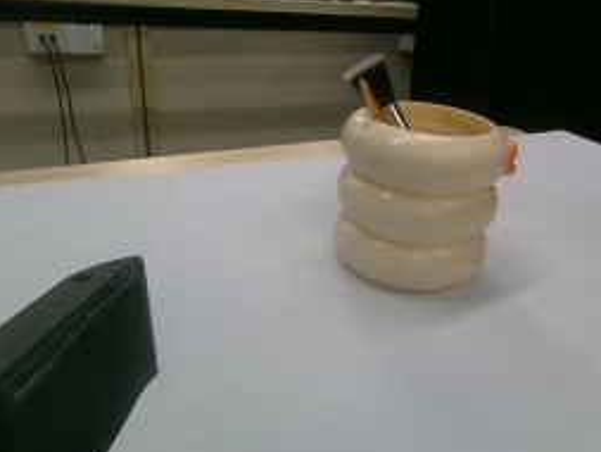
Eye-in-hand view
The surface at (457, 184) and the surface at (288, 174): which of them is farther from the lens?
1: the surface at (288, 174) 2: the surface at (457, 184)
1
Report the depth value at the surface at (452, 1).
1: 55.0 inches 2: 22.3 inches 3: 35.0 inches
1
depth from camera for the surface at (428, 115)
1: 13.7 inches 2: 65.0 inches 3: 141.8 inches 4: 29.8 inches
1
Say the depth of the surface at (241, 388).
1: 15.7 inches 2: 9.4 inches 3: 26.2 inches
2
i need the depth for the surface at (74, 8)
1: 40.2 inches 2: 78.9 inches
1
